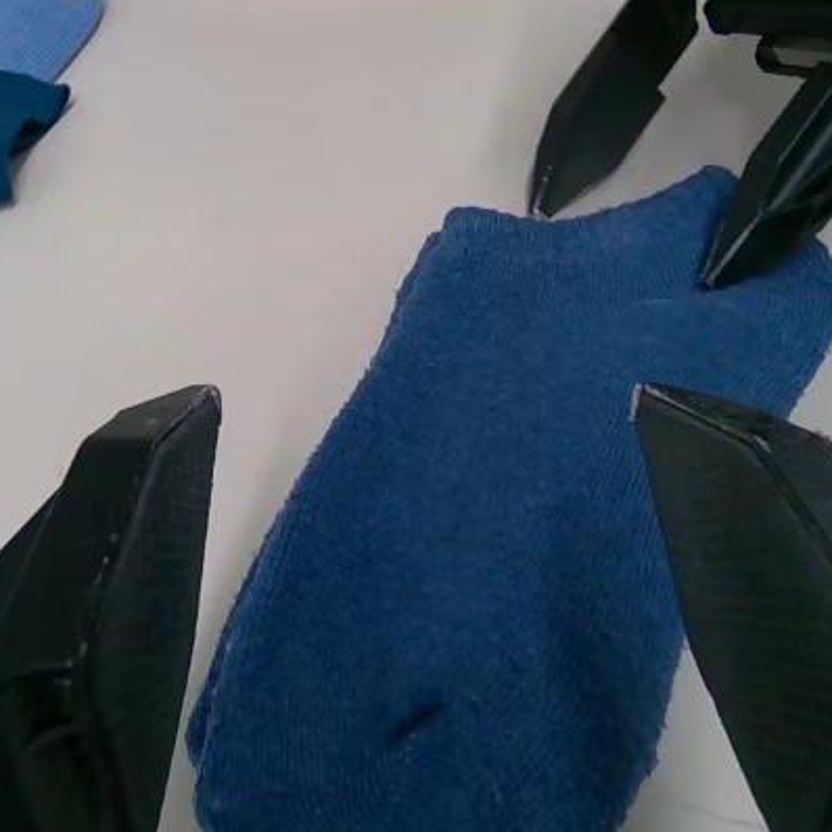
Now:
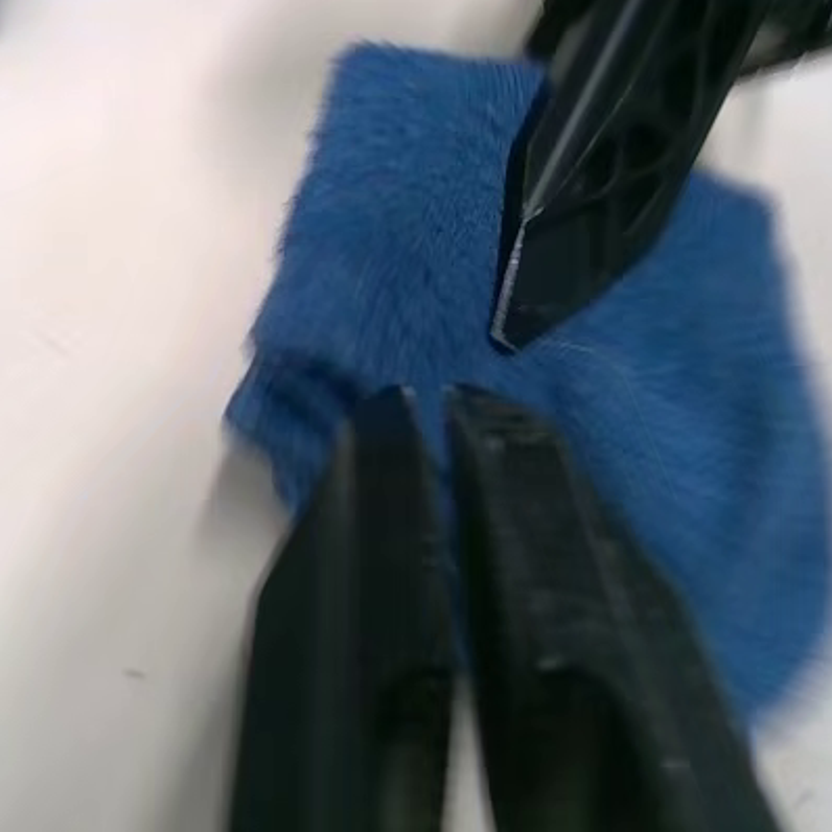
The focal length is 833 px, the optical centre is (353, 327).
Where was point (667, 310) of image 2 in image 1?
moved
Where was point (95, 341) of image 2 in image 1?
hidden
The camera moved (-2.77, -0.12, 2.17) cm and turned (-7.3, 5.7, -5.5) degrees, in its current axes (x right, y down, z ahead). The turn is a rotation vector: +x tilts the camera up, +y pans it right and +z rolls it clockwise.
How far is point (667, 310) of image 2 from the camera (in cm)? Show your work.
In image 1: it moved, so can't triangulate
Depth ~ 13.2 cm
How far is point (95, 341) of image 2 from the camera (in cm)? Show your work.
In image 1: hidden, so can't triangulate
Depth ~ 16.4 cm
